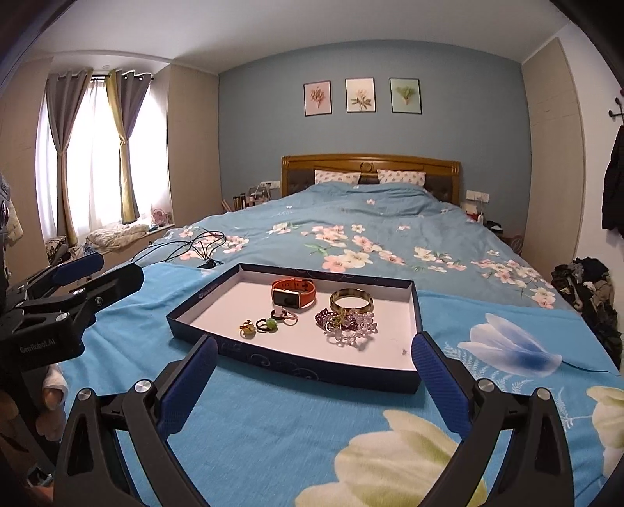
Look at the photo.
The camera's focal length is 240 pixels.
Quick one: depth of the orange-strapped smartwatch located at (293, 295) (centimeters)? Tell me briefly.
About 32.8 cm from the camera.
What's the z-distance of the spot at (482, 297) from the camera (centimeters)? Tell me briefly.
Roughly 48.5 cm from the viewpoint.
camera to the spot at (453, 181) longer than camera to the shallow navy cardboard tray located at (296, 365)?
Yes.
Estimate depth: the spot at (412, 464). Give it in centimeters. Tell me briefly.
The spot at (412, 464) sits about 12.3 cm away.
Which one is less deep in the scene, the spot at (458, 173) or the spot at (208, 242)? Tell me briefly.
The spot at (208, 242), by the look of it.
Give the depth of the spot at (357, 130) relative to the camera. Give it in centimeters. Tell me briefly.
I'd say 205.2 cm.
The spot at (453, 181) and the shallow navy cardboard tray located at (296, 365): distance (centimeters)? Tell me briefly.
Roughly 228.0 cm in a straight line.
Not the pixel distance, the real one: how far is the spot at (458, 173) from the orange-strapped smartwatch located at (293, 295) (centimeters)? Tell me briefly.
Best guess: 222.6 cm.
